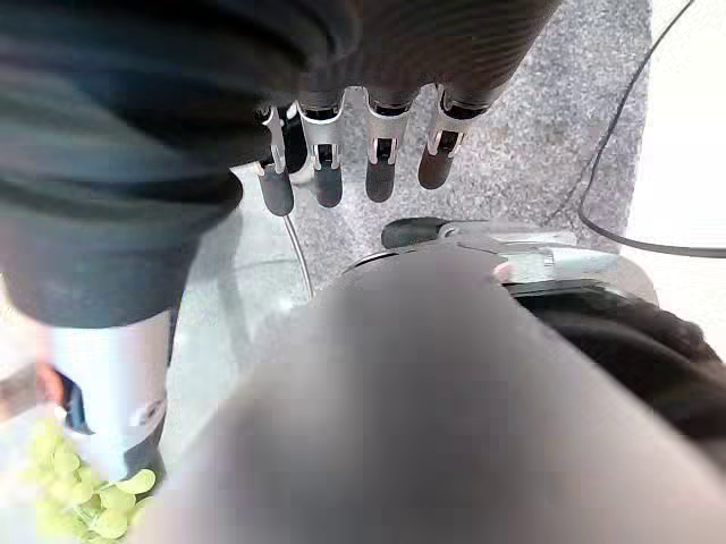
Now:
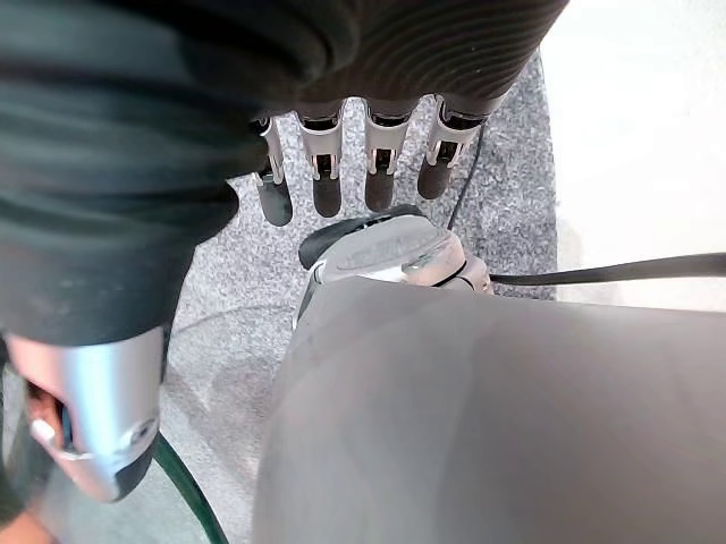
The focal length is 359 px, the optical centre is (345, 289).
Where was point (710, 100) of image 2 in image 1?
out of view
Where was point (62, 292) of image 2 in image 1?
on the gripper
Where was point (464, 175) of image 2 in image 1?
[548, 210]
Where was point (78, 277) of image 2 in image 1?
on the gripper
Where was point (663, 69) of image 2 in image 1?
out of view
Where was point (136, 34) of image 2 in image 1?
on the gripper
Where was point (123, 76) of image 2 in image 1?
on the gripper
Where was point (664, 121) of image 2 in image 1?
out of view
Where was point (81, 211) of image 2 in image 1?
on the gripper
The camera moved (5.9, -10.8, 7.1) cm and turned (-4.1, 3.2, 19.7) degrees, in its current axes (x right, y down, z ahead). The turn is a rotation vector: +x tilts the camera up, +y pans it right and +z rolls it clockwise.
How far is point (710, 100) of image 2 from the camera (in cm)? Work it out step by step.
In image 1: out of view, so can't triangulate
Depth by eye: about 50.6 cm
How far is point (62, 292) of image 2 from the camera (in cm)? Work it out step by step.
In image 1: it moves with the camera, so can't triangulate
Depth by eye: about 5.5 cm
